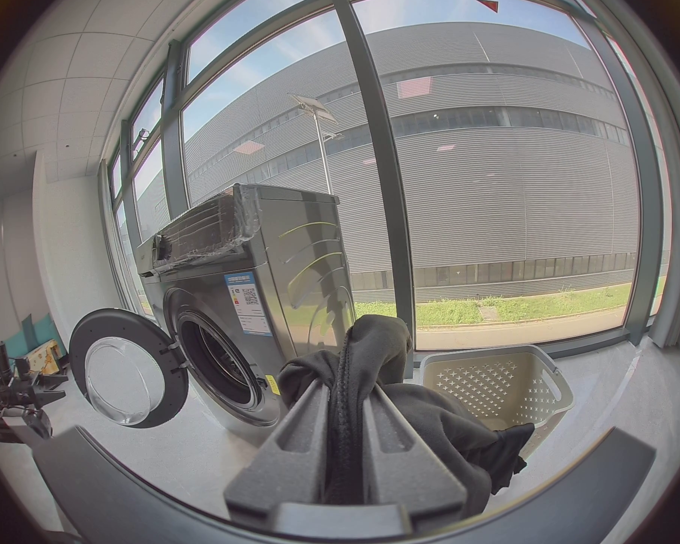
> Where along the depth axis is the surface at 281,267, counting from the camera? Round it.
Around 31 centimetres
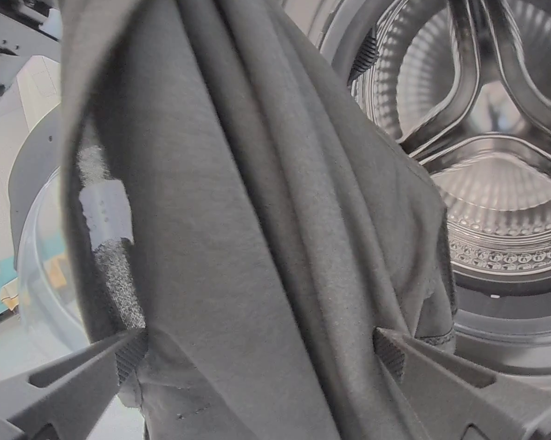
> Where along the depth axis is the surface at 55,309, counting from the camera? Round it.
Around 26 centimetres
